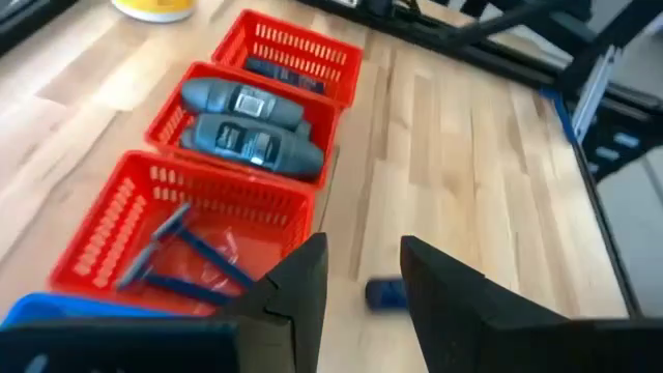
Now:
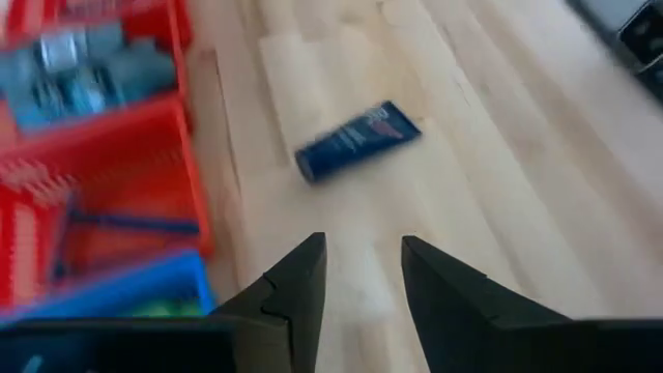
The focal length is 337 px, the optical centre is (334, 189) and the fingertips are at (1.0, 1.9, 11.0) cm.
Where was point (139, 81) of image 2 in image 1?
[295, 160]
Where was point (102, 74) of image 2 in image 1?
[273, 143]
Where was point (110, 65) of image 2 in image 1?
[281, 137]
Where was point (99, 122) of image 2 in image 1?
[250, 175]
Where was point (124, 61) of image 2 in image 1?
[290, 138]
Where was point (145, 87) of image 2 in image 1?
[296, 167]
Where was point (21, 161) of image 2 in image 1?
[171, 165]
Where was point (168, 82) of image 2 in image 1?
[313, 171]
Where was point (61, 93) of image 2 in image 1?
[237, 141]
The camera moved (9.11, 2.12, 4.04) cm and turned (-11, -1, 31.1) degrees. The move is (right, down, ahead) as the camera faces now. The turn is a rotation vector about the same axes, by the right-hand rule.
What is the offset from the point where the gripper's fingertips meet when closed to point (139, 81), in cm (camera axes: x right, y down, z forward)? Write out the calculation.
In image 1: (295, 160)
Lens distortion: small
With the camera's turn undone = (295, 160) rotated by (11, 1, -31.1) degrees = (273, 120)
Shift in x = 273 − 139 = 134 px
Pixels from centre = 273 − 334 = -61 px
Depth = (focal length × move right − pixels from centre × move ahead) / shift = (337 × 9.11 − (-61) × 4.04) / 134 = (3070.07 − (-246.44)) / 134 = 3316.51 / 134 = 24.8 cm
Right of the camera ≈ -14.5 cm
Down from the camera ≈ -8.1 cm
From the fingertips = (right, down, depth) − fingertips = (-14.5, -8.1, 24.8) − (1.0, 1.9, 11.0) = (-15.5, -10.0, 13.8) cm
Between the fingers? no
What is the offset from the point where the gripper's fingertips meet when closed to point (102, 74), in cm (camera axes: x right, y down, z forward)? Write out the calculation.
In image 1: (273, 143)
Lens distortion: small
With the camera's turn undone = (273, 143) rotated by (11, 1, -31.1) degrees = (244, 117)
Shift in x = 244 − 102 = 142 px
Pixels from centre = 244 − 334 = -90 px
Depth = (focal length × move right − pixels from centre × move ahead) / shift = (337 × 9.11 − (-90) × 4.04) / 142 = (3070.07 − (-363.6)) / 142 = 3433.67 / 142 = 24.2 cm
Right of the camera ≈ -16.9 cm
Down from the camera ≈ -8.4 cm
From the fingertips = (right, down, depth) − fingertips = (-16.9, -8.4, 24.2) − (1.0, 1.9, 11.0) = (-17.9, -10.3, 13.2) cm
Between the fingers? no
